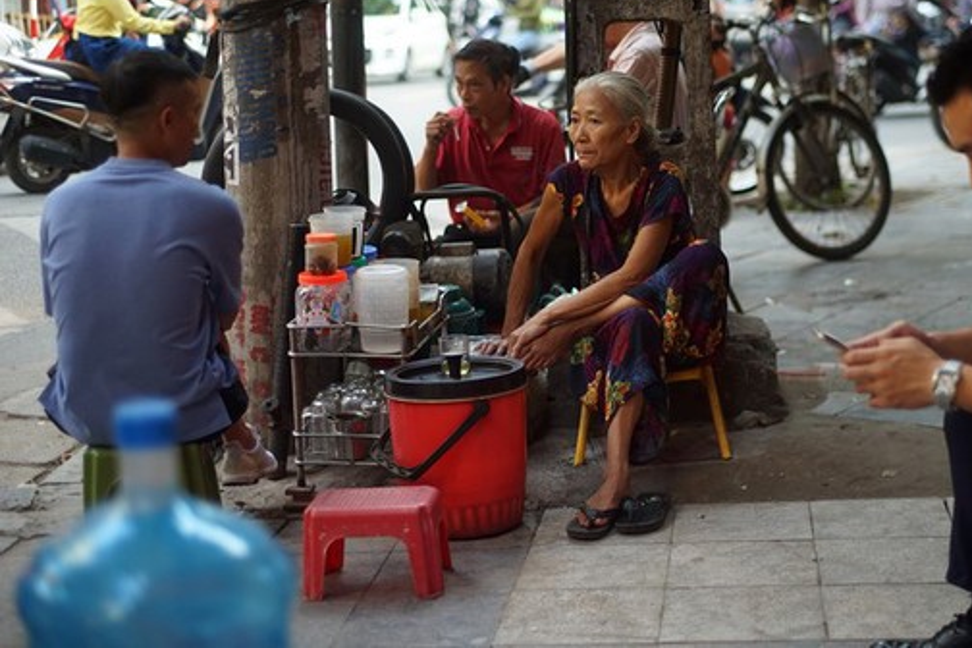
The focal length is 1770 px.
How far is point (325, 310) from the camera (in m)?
5.324
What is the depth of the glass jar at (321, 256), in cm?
531.6
